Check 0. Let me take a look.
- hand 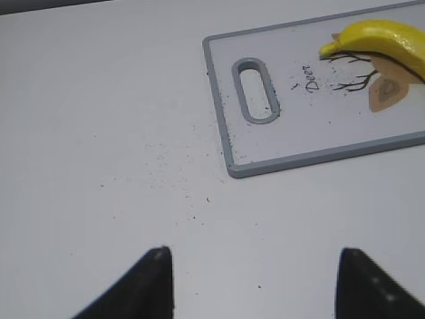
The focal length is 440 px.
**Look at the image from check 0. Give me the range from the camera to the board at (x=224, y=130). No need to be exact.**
About 46 centimetres.

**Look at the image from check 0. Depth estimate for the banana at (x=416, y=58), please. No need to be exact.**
About 46 centimetres.

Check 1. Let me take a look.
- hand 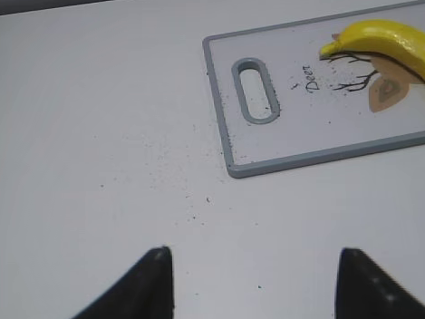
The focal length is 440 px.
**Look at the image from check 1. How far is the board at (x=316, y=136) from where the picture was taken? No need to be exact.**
About 44 centimetres.

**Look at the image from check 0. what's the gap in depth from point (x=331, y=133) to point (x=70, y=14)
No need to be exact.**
About 21 centimetres.

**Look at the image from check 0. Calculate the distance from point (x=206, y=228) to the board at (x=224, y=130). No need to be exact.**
About 12 centimetres.

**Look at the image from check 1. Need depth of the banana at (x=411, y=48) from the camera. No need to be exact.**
About 47 centimetres.

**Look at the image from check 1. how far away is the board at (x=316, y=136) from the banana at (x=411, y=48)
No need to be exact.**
About 15 centimetres.

